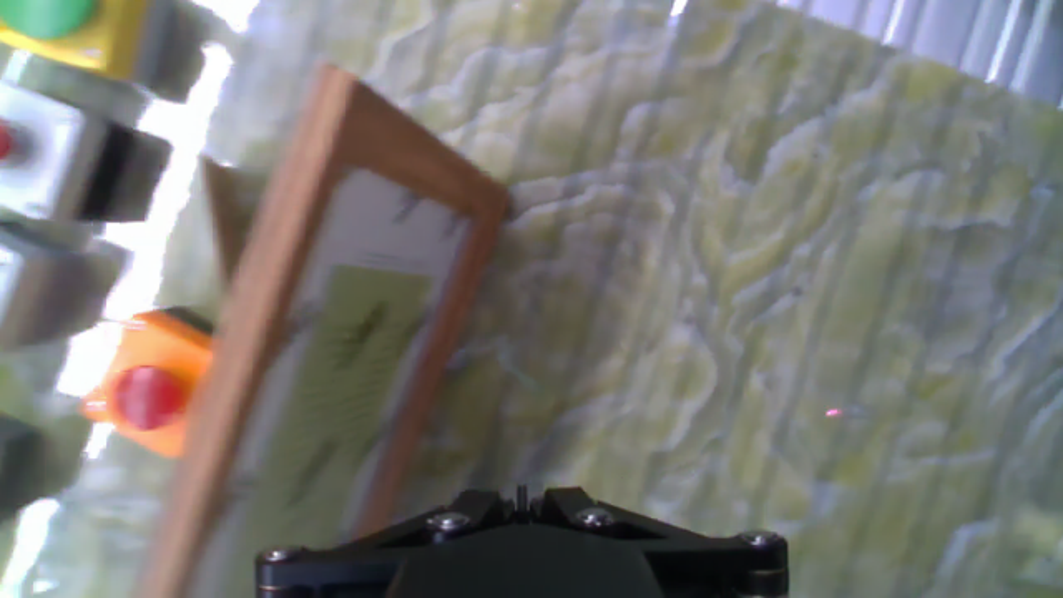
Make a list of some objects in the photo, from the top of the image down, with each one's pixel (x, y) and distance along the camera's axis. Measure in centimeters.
- wooden picture frame: [344, 125], 27.4 cm
- orange emergency stop button: [146, 392], 45.5 cm
- small red object: [148, 397], 45.4 cm

